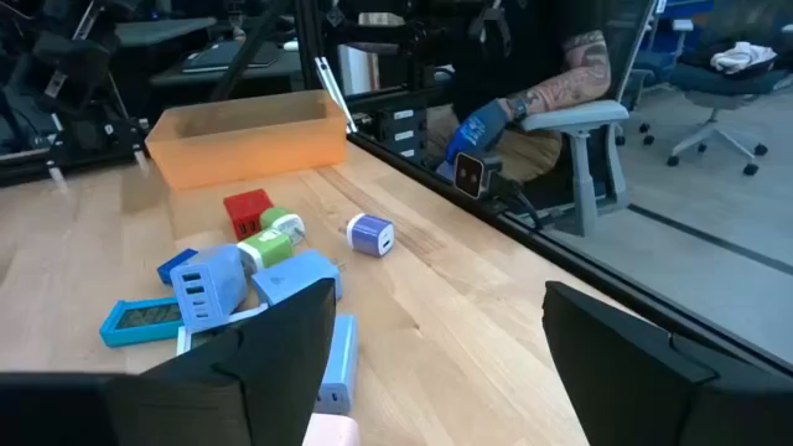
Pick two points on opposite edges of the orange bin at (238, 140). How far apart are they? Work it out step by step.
True span ≈ 24.1 cm
Edge pixels: (150, 152), (344, 125)
Span in pixels = √((344 - 150)² + (152 - 125)²) = 196 px
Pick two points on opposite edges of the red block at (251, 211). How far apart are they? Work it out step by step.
True span ≈ 4.2 cm
Edge pixels: (231, 219), (272, 204)
Span in pixels = √((272 - 231)² + (219 - 204)²) = 44 px
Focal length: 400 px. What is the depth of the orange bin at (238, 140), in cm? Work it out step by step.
Depth = focal length · true span / span in pixels = 400 · 24.1 / 196 = 49.2 cm
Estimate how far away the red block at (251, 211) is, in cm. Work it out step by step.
Depth = focal length · true span / span in pixels = 400 · 4.2 / 44 = 38.2 cm
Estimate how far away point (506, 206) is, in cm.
41.8
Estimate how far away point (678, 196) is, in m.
2.174
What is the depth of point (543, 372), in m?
0.256
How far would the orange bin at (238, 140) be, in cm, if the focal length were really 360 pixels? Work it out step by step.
Depth = focal length · true span / span in pixels = 360 · 24.1 / 196 = 44.3 cm
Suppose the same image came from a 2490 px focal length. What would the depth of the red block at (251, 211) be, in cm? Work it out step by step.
Depth = focal length · true span / span in pixels = 2490 · 4.2 / 44 = 237.7 cm
